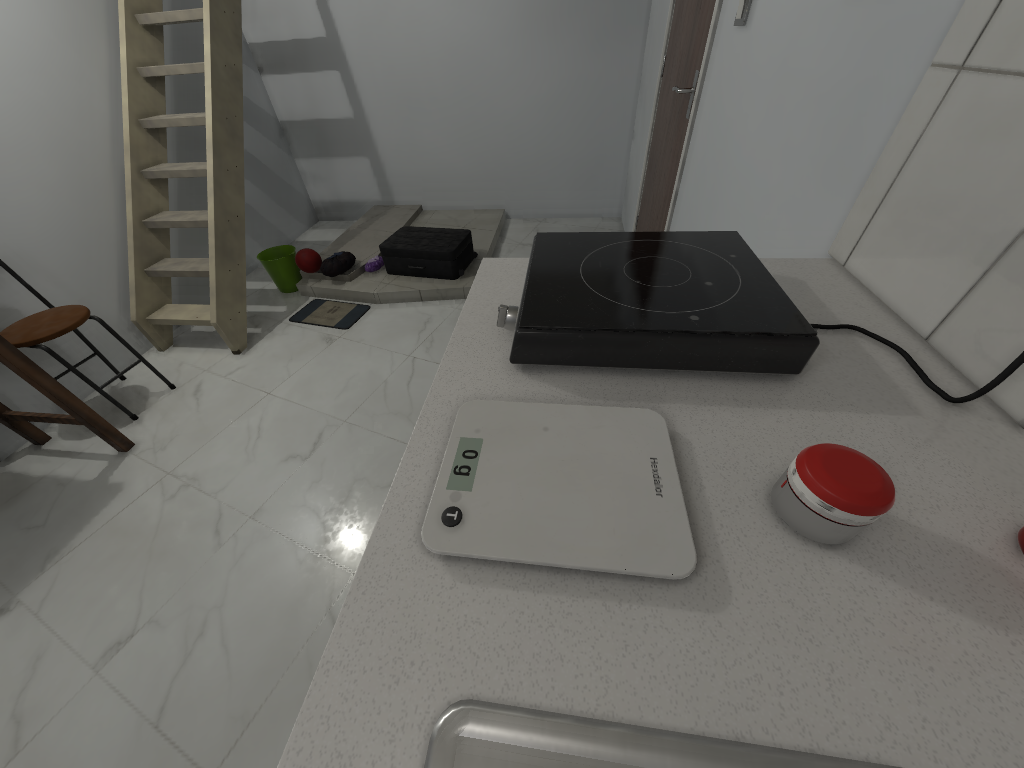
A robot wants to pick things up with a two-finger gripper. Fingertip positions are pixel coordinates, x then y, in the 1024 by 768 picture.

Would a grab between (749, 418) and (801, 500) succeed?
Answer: No

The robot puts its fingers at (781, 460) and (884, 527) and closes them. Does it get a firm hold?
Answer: Yes

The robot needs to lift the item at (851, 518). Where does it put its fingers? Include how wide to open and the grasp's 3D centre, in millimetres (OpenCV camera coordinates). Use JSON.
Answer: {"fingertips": [[775, 457], [888, 535]], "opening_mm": 84, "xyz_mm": [253, 88, 298]}

